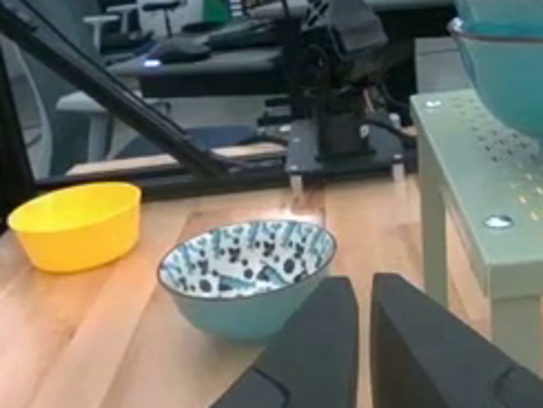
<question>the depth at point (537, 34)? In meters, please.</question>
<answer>About 0.238 m from the camera.</answer>
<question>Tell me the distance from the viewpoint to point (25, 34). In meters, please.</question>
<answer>I'd estimate 0.727 m.</answer>
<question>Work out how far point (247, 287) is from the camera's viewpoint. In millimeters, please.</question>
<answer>Looks like 522 mm.</answer>
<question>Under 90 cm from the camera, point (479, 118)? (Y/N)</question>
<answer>Y.</answer>
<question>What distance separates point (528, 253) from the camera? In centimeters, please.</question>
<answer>Point (528, 253) sits about 21.3 cm away.</answer>
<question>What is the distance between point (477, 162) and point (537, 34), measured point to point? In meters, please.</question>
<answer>~0.070 m</answer>
